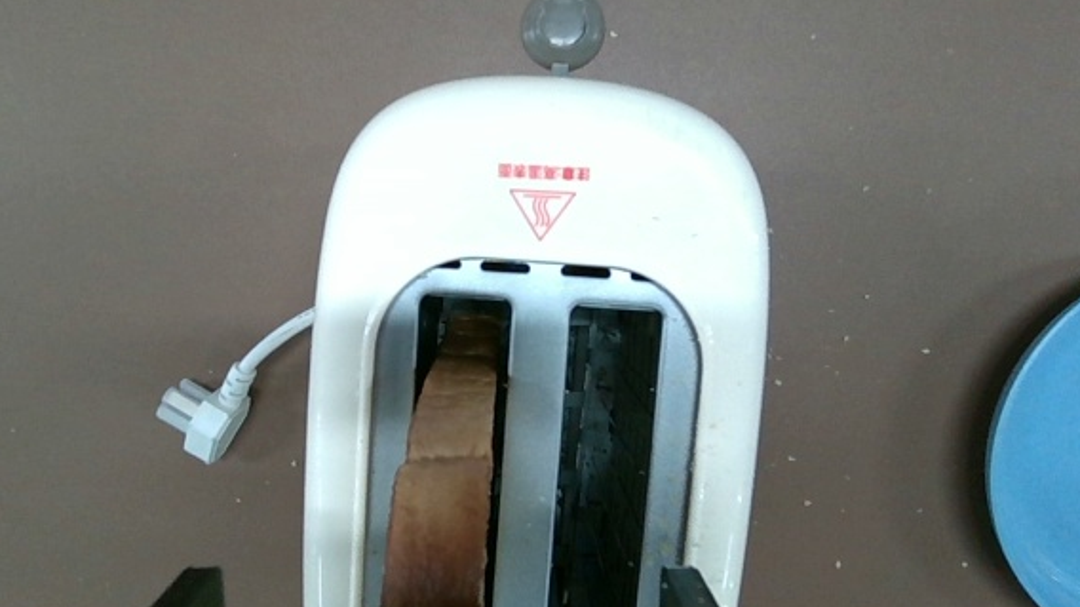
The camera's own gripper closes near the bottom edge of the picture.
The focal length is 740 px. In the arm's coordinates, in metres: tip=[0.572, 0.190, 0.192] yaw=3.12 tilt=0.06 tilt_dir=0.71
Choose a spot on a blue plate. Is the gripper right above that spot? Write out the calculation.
Blue plate: pixel (1041, 451)
Spot straight below the gripper: (445, 581)
Offset right in the picture ≈ 0.267 m
Offset up in the picture ≈ -0.040 m (as if seen from straight overhead; perspective puts the point's pixel above the landing spot)
Picture right, in the arm's axes = (cos(yaw), sin(yaw)) = (cos(3.12), sin(3.12)) = (-1.000, 0.022)
Picture up, in the arm's axes = (-sin(yaw), cos(yaw)) = (-0.022, -1.000)
Move = offset right * picture right + offset up * picture up = 0.267 * (-1.000, 0.022) + (-0.040) * (-0.022, -1.000) = (-0.266, 0.046) m
Target = tip + move = (0.572, 0.190) + (-0.266, 0.046) = (0.306, 0.236) m
Length of the move = sqrt((-0.266)^2 + 0.046^2) = 0.270 m
Lined up (within 0.02 m)? 0.270 >= 0.02, so no
